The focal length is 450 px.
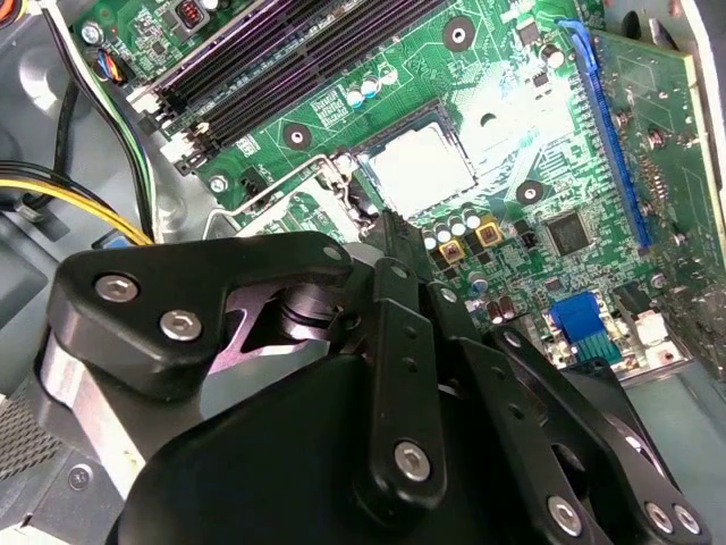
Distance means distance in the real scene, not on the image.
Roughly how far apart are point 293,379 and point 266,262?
3.1 centimetres

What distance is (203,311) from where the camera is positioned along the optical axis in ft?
0.257

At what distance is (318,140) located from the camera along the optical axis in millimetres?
192

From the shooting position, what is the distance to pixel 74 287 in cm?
6.9

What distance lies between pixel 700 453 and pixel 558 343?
77 mm

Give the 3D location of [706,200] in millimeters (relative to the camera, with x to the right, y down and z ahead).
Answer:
(99, -20, 127)

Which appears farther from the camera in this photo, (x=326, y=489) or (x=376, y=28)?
(x=376, y=28)

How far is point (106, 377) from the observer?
0.071 m

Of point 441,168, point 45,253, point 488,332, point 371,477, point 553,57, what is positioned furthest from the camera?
point 45,253

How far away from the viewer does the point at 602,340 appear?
0.212 meters

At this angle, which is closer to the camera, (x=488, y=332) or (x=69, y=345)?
(x=69, y=345)

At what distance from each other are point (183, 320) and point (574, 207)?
186 millimetres

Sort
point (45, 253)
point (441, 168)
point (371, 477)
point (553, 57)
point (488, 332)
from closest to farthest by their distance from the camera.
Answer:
point (371, 477)
point (488, 332)
point (553, 57)
point (441, 168)
point (45, 253)

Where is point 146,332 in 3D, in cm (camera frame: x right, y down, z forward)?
(-3.3, 1.0, 6.9)

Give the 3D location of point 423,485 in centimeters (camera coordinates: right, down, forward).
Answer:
(0.9, 3.0, 6.2)

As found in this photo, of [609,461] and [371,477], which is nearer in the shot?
[371,477]

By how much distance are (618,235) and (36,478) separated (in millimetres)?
238

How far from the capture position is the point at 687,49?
108 millimetres

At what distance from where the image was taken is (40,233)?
234mm

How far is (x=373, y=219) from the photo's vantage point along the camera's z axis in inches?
8.22

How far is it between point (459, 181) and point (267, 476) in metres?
0.160

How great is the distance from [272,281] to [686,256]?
153mm

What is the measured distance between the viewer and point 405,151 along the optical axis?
18.7 centimetres
